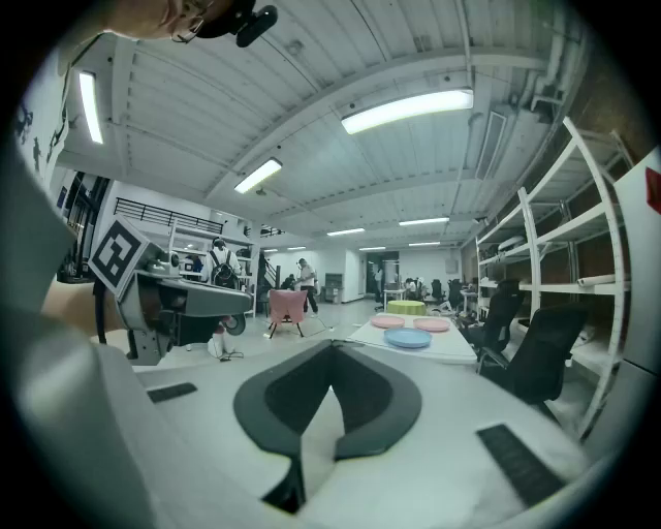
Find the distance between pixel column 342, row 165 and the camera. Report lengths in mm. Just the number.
2348
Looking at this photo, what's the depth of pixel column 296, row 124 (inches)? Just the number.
60.5
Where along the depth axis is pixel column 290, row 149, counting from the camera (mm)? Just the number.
1995
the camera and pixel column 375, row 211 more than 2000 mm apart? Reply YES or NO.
YES
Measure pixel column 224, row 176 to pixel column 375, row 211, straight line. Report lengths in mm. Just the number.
3560
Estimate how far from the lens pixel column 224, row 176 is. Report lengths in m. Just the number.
2.218
